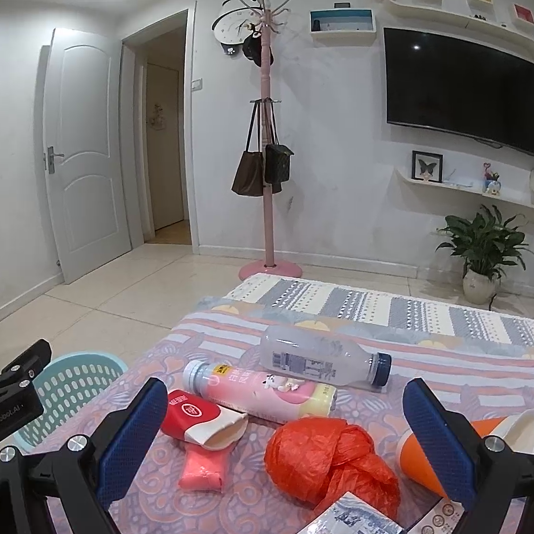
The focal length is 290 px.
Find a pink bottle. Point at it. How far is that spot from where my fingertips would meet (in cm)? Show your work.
Where the fingertips would meet: at (290, 383), depth ≈ 12.9 cm
Pink bottle: at (260, 391), depth ≈ 27.9 cm
Forward = object depth - fingertip depth = 27.9 - 12.9 = 15.0 cm
Right of the fingertips ≈ -2.8 cm
Down from the fingertips ≈ 5.1 cm
Distance = sqrt(forward^2 + right^2 + down^2) = sqrt(15.0^2 + (-2.8)^2 + 5.1^2) = 16.1 cm
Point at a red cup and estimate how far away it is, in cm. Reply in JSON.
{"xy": [194, 417], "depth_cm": 23.8}
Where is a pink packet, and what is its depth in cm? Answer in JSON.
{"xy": [201, 471], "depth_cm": 21.0}
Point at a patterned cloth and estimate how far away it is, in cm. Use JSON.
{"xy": [241, 516], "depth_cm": 19.7}
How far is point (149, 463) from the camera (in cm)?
23.5
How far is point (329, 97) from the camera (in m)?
1.354
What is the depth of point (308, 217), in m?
1.735
